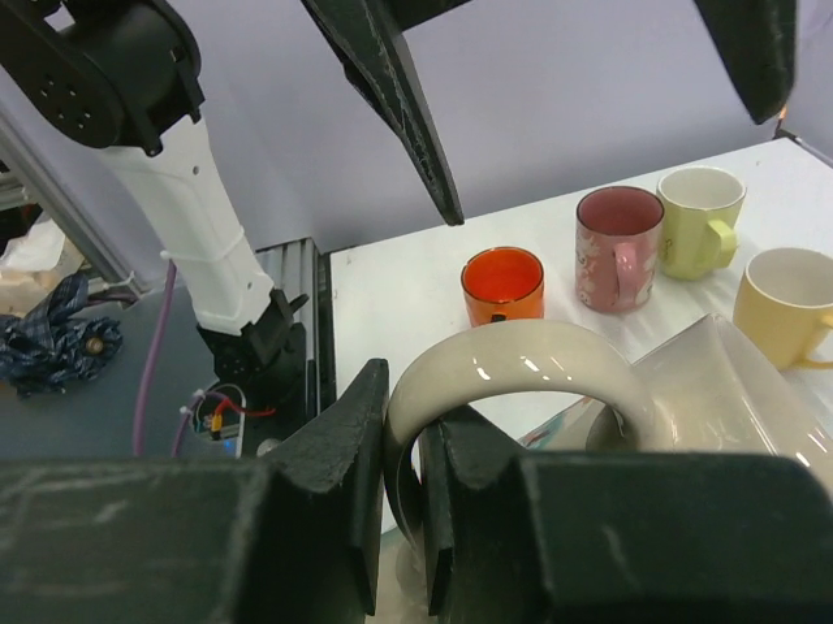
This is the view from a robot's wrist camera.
<question>Planning a pinch grasp: is the pink mug seen at <620, 217> narrower than the 0.13 m finger gap?
Options: Yes | No</question>
<answer>Yes</answer>
<question>Which has more distance from the camera: the yellow mug seen at <768, 304> or the orange mug seen at <501, 280>?
Options: the yellow mug | the orange mug</question>
<answer>the orange mug</answer>
<question>Check the length of the pink mug seen at <620, 217>.
Options: 0.26 m | 0.14 m | 0.07 m</question>
<answer>0.14 m</answer>
<question>How far does the pink mug seen at <620, 217> lie from the point of view of this shot?
Options: 0.96 m | 0.54 m</question>
<answer>0.54 m</answer>
<question>How far do you reckon the orange mug seen at <501, 280> is from the pink mug seen at <620, 217>?
Options: 0.14 m | 0.08 m | 0.25 m</question>
<answer>0.14 m</answer>
